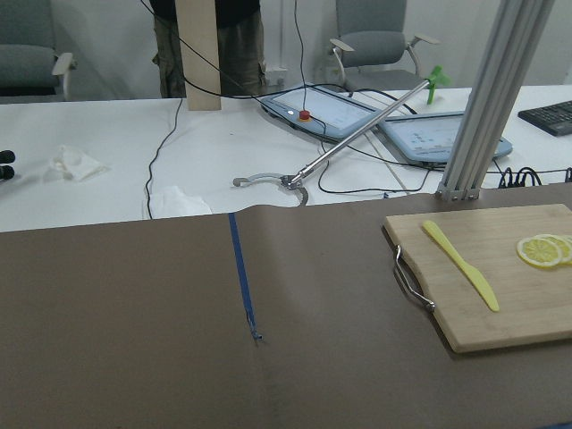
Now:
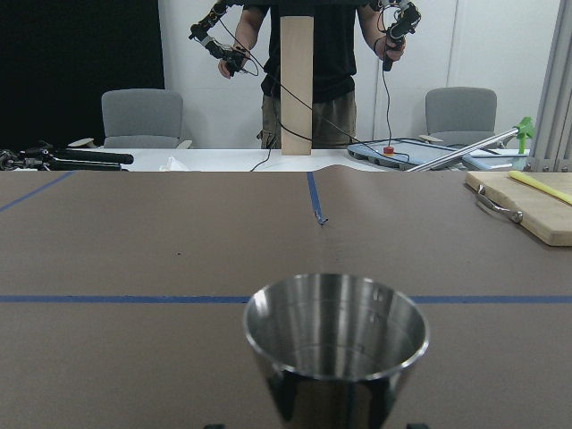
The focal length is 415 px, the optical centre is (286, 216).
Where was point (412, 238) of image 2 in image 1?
[340, 352]
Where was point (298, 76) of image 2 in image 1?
[200, 23]
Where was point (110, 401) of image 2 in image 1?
out of view
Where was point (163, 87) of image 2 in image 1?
out of view
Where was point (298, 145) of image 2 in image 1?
[206, 100]
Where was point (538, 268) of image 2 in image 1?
[445, 394]
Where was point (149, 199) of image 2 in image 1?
[62, 304]
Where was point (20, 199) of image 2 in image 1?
out of view
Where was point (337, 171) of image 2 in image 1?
[260, 215]
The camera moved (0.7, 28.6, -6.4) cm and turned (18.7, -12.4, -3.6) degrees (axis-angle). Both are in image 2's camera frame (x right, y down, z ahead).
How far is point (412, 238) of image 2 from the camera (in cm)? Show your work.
Same point in image 1: (340, 352)
Lens distortion: small
Corrected for the turn = (340, 352) rotated by (-18.7, 12.4, 3.6) degrees = (441, 550)
Parallax in y = 550 - 238 = 312 px
Pixels from centre = 550 - 216 = 334 px
Depth = (focal length · move down - pixels from centre · move ahead) / parallax = (415 · 28.6 - 334 · (-6.4)) / 312 = (11869 - (-2137.6)) / 312 = 14006.6 / 312 = 44.9 cm
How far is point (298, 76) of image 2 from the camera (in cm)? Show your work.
Same point in image 1: (200, 23)
Lens distortion: small
Corrected for the turn = (200, 23) rotated by (-18.7, 12.4, 3.6) degrees = (302, 171)
Parallax in y = 171 - 76 = 95 px
Pixels from centre = 171 - 216 = -45 px
Depth = (focal length · move down - pixels from centre · move ahead) / parallax = (415 · 28.6 - (-45) · (-6.4)) / 95 = (11869 - 288) / 95 = 11581 / 95 = 121.9 cm
